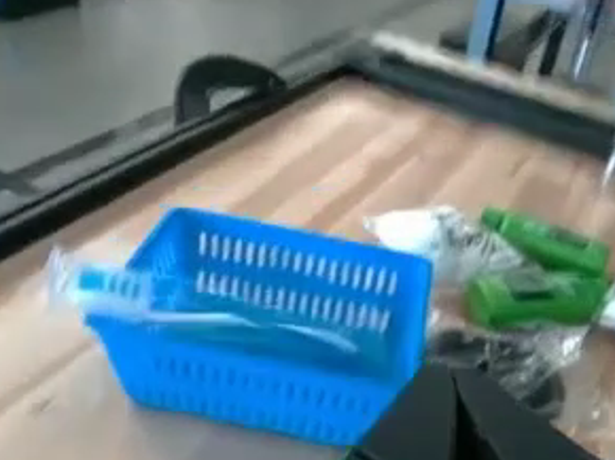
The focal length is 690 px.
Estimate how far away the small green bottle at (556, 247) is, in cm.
50.0
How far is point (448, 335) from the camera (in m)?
0.417
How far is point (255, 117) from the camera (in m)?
0.644
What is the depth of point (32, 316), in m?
0.385
